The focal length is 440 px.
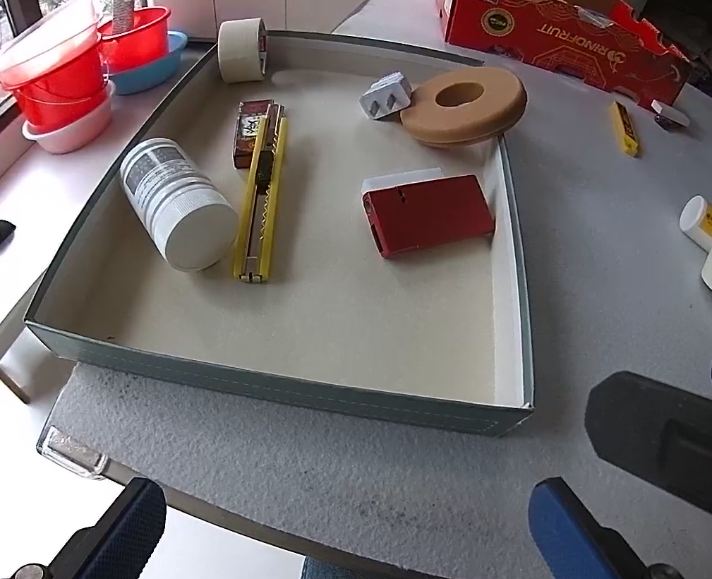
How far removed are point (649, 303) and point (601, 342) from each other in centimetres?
5.9

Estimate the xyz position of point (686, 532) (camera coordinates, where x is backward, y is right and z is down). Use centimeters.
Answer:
(-14.6, 17.1, 11.4)

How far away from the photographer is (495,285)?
0.210 meters

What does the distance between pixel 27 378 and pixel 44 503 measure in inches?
10.35

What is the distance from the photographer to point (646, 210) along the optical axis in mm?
282

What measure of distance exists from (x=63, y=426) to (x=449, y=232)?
20.7 centimetres

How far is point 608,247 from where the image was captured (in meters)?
0.249

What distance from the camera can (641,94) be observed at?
1.291ft

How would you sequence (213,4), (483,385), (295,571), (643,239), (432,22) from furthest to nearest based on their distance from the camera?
1. (213,4)
2. (295,571)
3. (432,22)
4. (643,239)
5. (483,385)

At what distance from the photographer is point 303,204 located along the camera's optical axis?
229 mm

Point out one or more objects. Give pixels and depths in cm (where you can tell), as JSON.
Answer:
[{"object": "white canister", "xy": [178, 205], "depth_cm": 17.2}, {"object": "small dark box", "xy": [248, 132], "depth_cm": 24.7}, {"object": "tan foam ring", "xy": [463, 106]}, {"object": "red case", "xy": [428, 216], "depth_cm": 21.4}, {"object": "shallow grey tray", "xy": [287, 382], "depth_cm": 14.3}, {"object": "white plug adapter", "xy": [386, 97], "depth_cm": 26.8}]

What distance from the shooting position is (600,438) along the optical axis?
2.92 inches

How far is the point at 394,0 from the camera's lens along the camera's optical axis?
1.579 ft

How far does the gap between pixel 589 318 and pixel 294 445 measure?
16.8cm

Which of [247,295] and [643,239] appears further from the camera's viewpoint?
[643,239]

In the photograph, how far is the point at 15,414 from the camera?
64.0 cm

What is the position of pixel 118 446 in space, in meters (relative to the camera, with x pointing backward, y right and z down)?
(-0.151, -0.098, 0.061)

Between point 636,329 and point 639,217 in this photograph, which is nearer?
point 636,329
